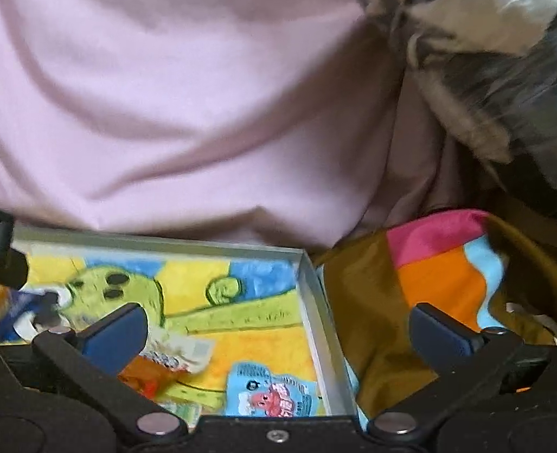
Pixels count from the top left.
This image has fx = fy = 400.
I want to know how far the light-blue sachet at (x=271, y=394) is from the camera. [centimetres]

24.5

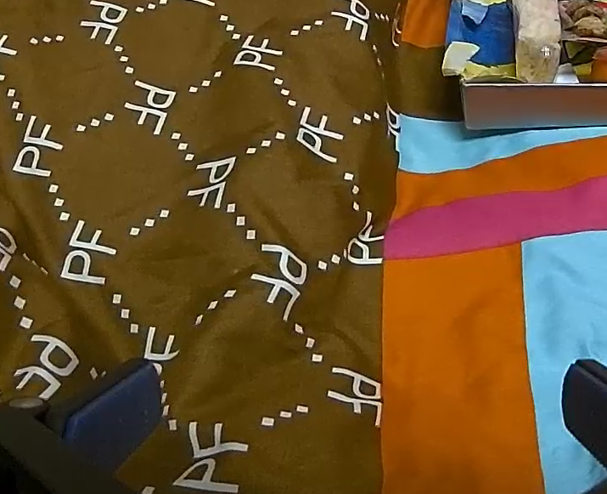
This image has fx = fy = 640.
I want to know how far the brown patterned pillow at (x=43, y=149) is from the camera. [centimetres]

32.2

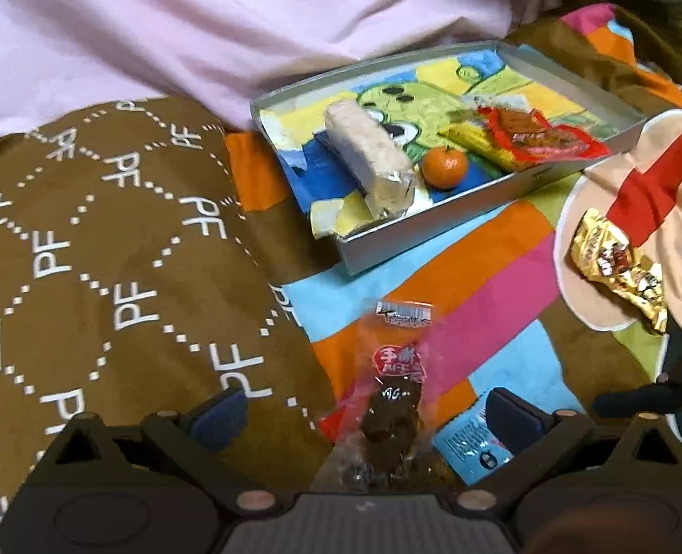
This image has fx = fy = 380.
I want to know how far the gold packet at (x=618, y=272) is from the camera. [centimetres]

22.4

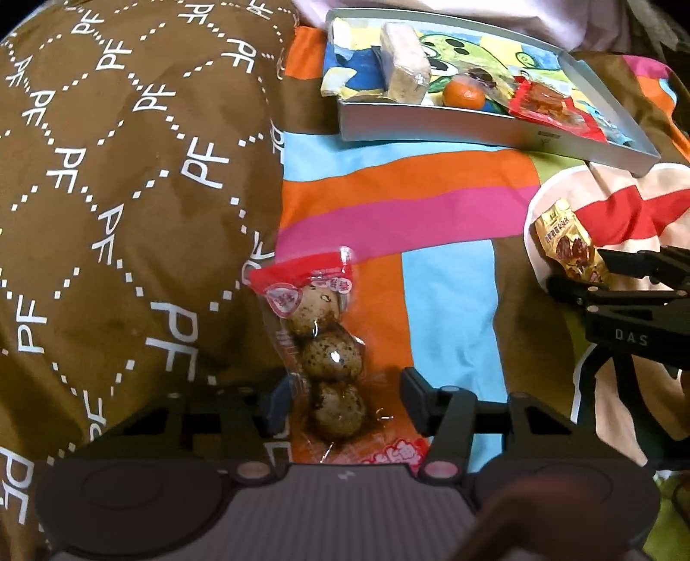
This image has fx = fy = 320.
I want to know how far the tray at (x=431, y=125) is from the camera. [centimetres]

19.8

